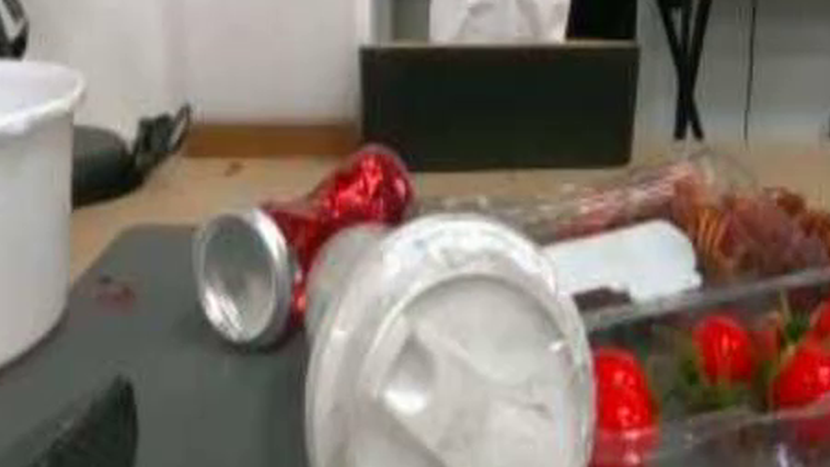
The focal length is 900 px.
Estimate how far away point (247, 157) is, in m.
0.81
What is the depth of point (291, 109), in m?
0.85
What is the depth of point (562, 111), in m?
0.75
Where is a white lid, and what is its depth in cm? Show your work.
Pixel: (448, 390)
Edges: (306, 408), (591, 408)
Size in pixels = 591 − 306 = 285 px
True size ≈ 8.7 cm
Distance = focal length × true size ÷ size in pixels = 900 × 8.7 ÷ 285 = 27.5 cm
